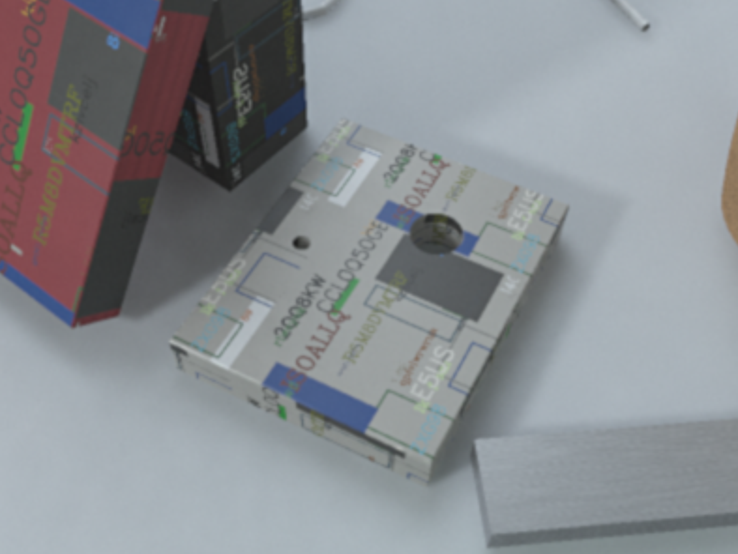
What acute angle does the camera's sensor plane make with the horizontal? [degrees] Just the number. 38
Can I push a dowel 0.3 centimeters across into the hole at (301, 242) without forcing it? Yes.
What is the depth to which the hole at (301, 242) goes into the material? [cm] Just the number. 0.6
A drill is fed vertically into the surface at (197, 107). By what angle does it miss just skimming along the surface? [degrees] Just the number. 0
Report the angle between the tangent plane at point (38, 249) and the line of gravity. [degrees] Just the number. 35
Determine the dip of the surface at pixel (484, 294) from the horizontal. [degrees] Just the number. 0
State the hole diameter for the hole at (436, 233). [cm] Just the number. 1.9
